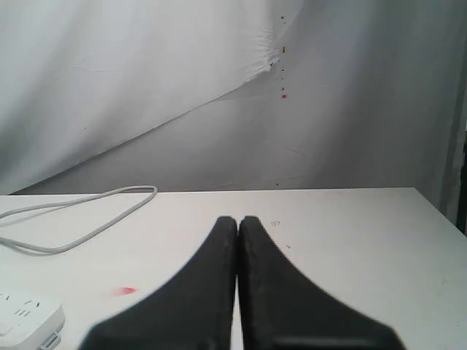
The side offset from the fingertips to the power strip at pixel x=25, y=315 works out to 0.213 m to the left.
The remaining forward travel before the fingers are even with the power strip at pixel x=25, y=315 is 0.197 m.
Relative to where the jaws point in the wrist view, the power strip at pixel x=25, y=315 is 0.208 m down.
